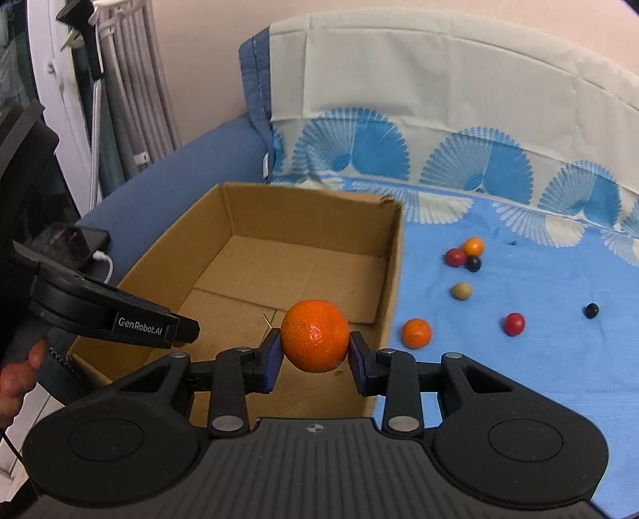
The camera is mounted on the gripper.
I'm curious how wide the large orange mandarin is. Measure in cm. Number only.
3.2
